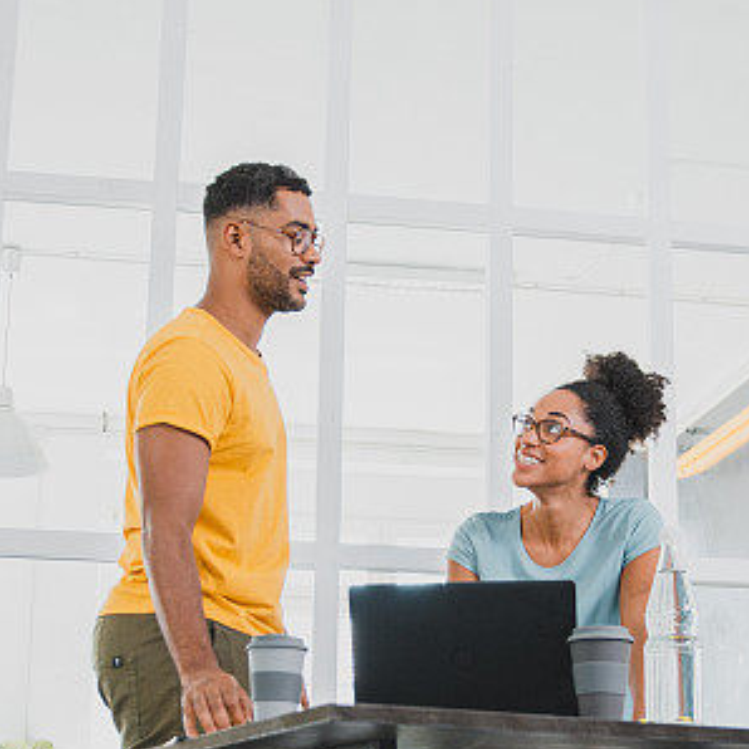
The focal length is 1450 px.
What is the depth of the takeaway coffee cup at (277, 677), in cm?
171.6
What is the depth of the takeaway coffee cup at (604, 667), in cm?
178.0
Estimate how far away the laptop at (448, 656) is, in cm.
202.5
